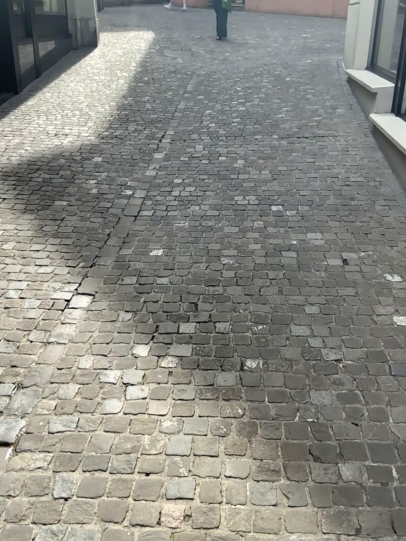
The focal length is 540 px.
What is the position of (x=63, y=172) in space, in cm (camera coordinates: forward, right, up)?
(495, -129, 91)

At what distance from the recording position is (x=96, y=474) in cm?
191

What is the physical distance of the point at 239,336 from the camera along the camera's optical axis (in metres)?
2.70

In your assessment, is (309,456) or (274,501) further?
(309,456)

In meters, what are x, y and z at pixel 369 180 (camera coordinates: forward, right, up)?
(4.62, 1.46, 0.79)

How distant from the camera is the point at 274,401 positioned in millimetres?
2236

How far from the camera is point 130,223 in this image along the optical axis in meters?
4.01

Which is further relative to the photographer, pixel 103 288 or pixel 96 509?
pixel 103 288

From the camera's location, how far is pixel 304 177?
4.71 metres

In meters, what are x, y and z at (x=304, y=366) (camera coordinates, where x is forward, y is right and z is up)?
(2.45, 0.46, -0.44)

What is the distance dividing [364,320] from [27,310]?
1.80 m

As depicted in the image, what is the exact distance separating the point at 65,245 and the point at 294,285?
159 cm

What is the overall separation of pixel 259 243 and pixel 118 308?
1.17m

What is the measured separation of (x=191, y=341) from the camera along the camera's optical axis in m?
2.67

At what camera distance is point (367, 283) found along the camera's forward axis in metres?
3.14

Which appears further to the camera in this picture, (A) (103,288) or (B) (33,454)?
(A) (103,288)

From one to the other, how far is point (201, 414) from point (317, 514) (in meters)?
0.61

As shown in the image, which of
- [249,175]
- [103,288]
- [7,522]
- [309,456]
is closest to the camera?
[7,522]

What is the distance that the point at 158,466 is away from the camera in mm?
1932

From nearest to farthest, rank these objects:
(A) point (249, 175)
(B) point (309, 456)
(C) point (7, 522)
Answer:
(C) point (7, 522) < (B) point (309, 456) < (A) point (249, 175)

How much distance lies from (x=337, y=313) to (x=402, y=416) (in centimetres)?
81

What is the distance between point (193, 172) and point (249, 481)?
136 inches

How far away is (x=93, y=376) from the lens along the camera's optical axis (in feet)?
7.94
